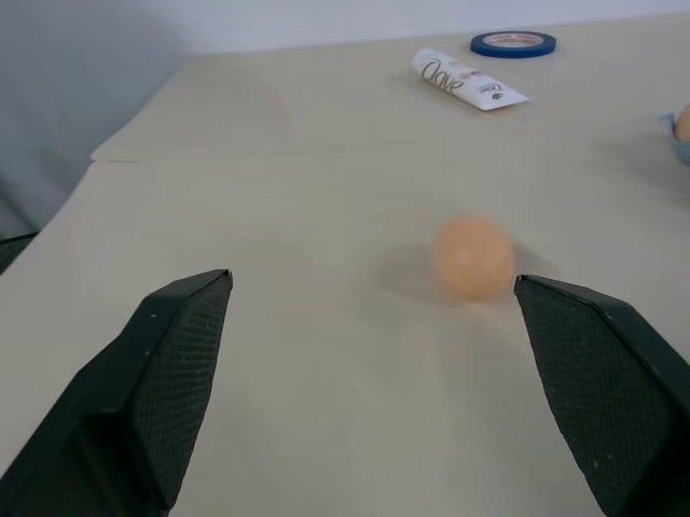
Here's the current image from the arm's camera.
What's the distance to the egg at pixel x=472, y=259 from the camera position? Give it in cm.
=> ~20.3 cm
From this vantage point, how far off is the spot at pixel x=585, y=453? Give it in cm.
=> ~7.3 cm
What is the direct line distance between the spot at pixel x=585, y=453 and the egg at pixel x=472, y=259? Give it in cm.
=> ~13.6 cm
how far apart the spot at pixel x=170, y=408 and the spot at pixel x=198, y=409
Give it in cm.
=> ~1.4 cm
In terms of depth, which comes first from the camera: the spot at pixel x=154, y=475 or the spot at pixel x=518, y=17?
=> The spot at pixel x=154, y=475
Of the spot at pixel x=673, y=369 and the spot at pixel x=208, y=351, is the latter farther from the camera? True or false?
=> True
From this vantage point, how far off is the spot at pixel x=170, y=408? Give it in cm.
=> ~6.7 cm
